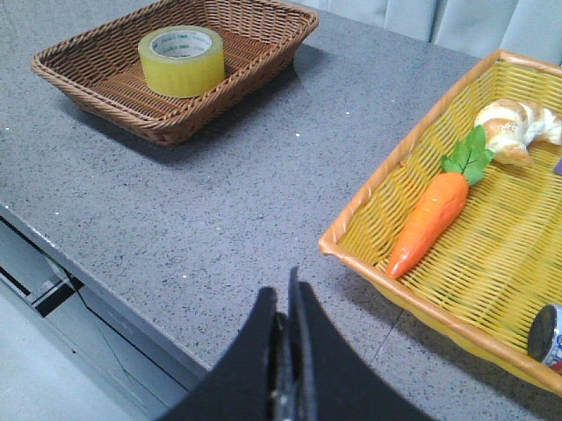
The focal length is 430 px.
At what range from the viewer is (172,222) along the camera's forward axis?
44.4 centimetres

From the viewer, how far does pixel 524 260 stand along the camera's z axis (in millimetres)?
401

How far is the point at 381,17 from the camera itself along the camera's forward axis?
751mm

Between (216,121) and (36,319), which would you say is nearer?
(216,121)

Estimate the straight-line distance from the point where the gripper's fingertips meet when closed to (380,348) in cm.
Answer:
26.2

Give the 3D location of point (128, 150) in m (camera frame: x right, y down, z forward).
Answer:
(-0.180, -0.060, 0.522)

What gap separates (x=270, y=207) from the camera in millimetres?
459

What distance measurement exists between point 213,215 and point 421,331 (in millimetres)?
227

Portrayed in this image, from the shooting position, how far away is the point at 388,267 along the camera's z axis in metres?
0.381

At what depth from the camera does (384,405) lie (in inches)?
2.49

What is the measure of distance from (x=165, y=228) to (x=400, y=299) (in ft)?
0.787

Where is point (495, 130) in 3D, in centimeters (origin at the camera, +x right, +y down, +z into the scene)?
(23.3, -7.5, 46.7)

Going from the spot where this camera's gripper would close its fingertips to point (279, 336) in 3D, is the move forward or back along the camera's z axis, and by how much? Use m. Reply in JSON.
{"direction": "back", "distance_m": 0.023}

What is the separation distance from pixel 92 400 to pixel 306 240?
96.1 cm

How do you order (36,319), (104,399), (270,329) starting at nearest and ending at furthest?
(270,329) → (104,399) → (36,319)

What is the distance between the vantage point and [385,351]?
0.349 metres

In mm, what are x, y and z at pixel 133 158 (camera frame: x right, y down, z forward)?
(-172, -50, 512)

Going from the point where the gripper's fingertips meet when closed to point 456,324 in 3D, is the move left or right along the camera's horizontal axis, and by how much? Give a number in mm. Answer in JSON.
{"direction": "right", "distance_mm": 117}

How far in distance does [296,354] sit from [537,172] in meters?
0.489

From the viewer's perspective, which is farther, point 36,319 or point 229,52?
point 36,319

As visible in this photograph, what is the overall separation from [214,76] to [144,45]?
99mm

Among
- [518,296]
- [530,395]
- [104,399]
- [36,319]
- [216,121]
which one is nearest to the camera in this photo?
[530,395]

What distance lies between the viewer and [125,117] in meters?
0.463

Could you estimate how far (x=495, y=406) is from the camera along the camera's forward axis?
32.0cm

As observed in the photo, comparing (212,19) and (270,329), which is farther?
(212,19)

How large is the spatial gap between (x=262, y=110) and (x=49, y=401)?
989mm

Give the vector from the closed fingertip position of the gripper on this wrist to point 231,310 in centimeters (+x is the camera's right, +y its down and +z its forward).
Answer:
(-4.4, 6.3, 25.7)
